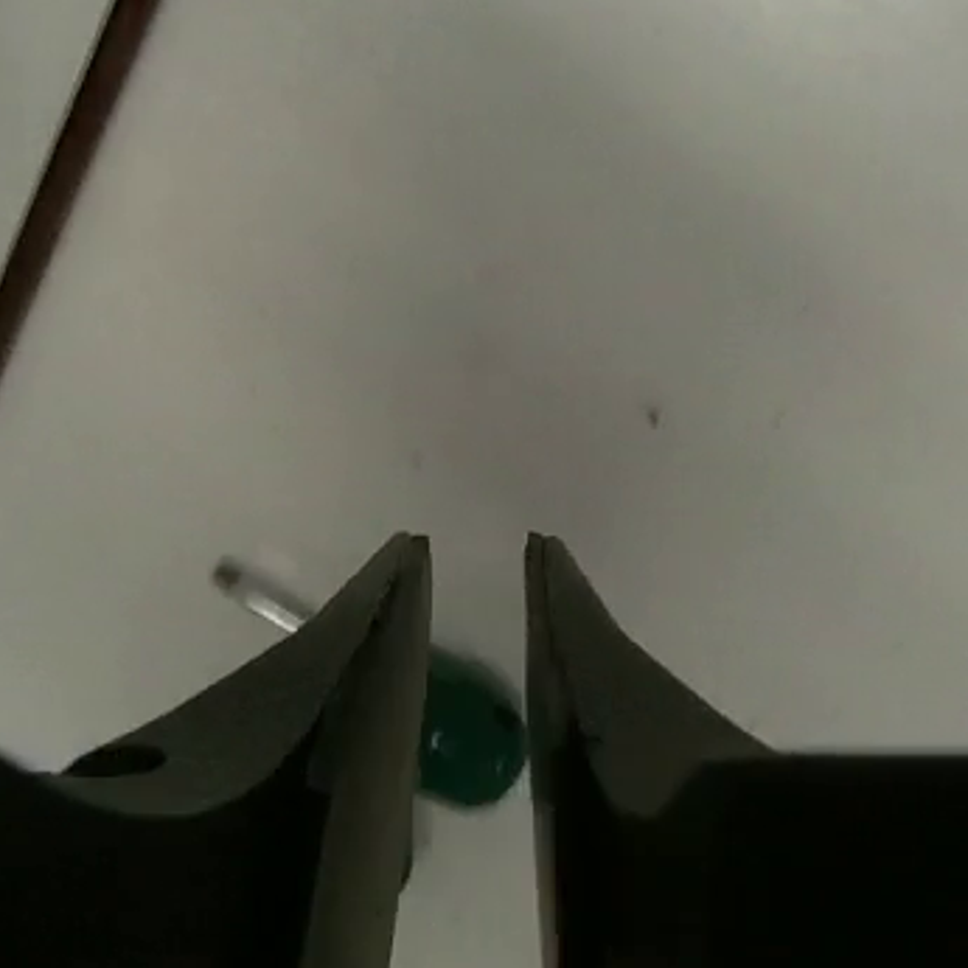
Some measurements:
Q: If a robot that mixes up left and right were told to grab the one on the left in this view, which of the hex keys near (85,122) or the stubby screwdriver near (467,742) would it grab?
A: The stubby screwdriver.
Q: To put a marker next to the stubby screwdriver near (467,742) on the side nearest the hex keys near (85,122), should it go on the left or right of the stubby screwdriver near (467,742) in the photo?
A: Left.
